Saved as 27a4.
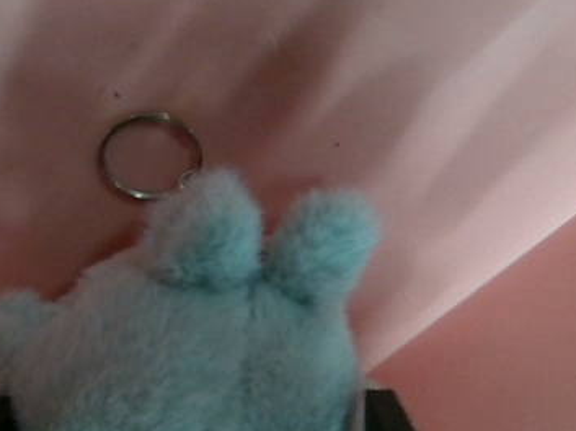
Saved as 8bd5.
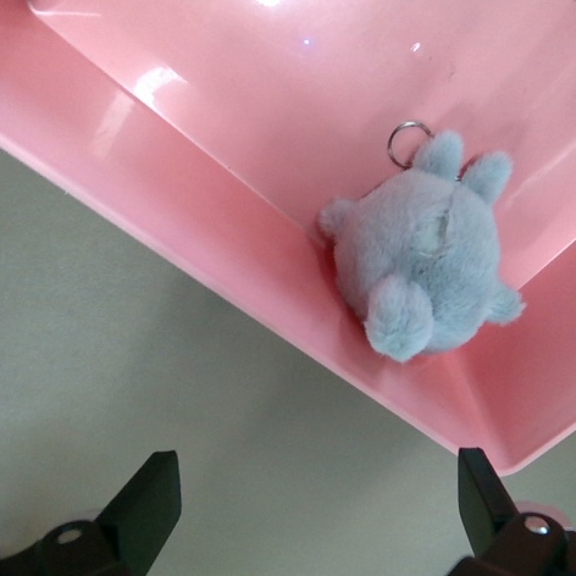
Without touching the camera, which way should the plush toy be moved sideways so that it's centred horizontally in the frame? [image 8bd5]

left

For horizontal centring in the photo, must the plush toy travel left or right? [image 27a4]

right

